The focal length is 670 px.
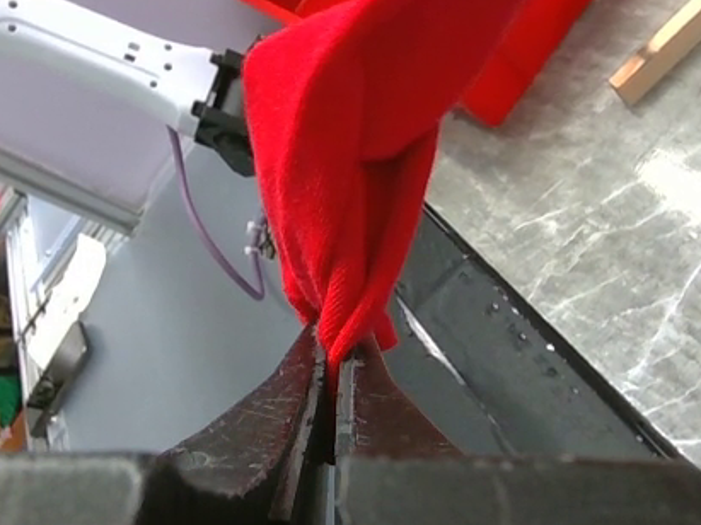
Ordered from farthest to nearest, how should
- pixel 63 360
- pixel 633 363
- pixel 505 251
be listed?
pixel 63 360 > pixel 505 251 > pixel 633 363

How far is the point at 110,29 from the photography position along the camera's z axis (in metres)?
0.523

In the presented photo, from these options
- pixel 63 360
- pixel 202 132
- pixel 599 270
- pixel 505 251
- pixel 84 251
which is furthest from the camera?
pixel 84 251

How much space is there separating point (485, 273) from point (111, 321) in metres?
0.544

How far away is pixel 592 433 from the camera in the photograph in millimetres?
390

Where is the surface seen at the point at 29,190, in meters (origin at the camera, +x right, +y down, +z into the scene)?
(-0.391, -0.089, 0.820)

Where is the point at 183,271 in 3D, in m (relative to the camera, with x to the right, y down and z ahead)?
(-0.192, 0.010, 0.774)

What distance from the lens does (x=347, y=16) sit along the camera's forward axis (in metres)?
0.122

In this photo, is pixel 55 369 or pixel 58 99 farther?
pixel 55 369

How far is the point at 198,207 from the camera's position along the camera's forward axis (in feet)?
2.652

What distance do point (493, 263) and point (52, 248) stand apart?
0.832 meters

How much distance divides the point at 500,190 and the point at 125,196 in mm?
574

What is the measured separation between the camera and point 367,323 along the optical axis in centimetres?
12.9

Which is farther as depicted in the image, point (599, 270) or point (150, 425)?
point (150, 425)

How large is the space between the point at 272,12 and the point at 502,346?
442 millimetres

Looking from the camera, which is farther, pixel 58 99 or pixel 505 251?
pixel 58 99

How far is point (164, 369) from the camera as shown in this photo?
729mm

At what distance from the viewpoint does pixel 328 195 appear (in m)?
0.130

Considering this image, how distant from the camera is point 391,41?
4.95 inches

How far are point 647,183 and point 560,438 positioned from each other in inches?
6.77

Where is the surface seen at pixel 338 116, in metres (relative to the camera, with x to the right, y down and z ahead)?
(-0.002, -0.028, 0.127)

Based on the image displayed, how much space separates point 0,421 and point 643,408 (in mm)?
2671

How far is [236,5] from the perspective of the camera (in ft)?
2.747
